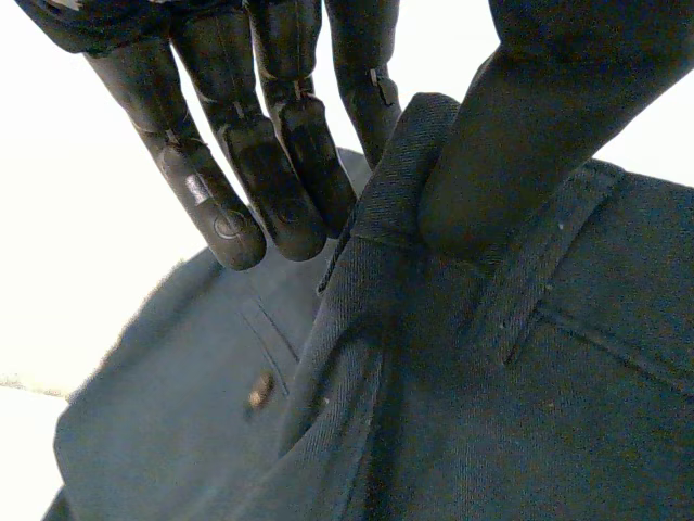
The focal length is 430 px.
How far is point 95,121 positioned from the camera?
41.7cm

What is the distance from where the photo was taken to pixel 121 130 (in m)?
0.431

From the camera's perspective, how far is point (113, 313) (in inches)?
18.40

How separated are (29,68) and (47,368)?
29.5cm

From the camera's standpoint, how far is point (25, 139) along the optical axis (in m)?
0.392

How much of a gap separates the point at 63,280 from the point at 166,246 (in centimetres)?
10.5

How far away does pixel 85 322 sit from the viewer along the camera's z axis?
454 millimetres

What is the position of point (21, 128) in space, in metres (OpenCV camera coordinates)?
(-0.301, -0.125, 0.388)

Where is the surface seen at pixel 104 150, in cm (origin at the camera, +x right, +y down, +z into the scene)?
(-24.6, -11.5, 42.7)

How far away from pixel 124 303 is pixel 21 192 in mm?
146

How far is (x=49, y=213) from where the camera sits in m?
0.415

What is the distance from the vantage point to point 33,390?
440 mm

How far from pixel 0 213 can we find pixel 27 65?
0.137 metres

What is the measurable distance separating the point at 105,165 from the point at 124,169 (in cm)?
1.7

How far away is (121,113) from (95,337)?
24.0 cm

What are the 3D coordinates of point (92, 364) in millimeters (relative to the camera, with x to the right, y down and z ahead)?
(-283, 111, 467)

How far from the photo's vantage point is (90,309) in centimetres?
45.4

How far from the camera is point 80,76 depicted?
1.319ft
